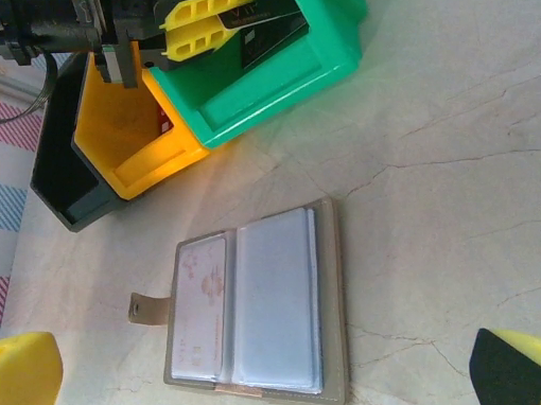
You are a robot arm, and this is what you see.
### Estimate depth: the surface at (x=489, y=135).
182 mm

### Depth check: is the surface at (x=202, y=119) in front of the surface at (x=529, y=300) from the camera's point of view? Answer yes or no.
no

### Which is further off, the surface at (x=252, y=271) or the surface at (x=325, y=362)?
the surface at (x=252, y=271)

